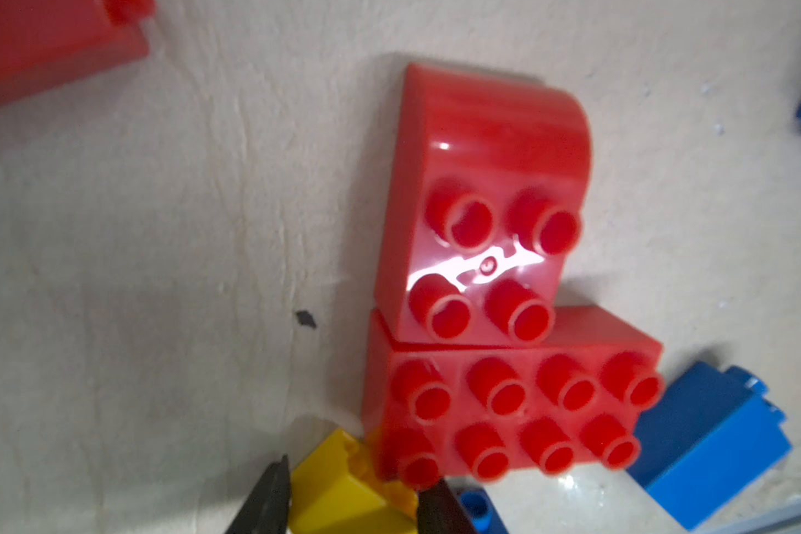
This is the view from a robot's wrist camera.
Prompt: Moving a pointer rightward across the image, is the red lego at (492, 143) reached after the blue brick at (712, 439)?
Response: no

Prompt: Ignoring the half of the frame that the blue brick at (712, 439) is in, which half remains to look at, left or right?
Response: left

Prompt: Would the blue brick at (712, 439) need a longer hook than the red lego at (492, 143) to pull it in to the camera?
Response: yes

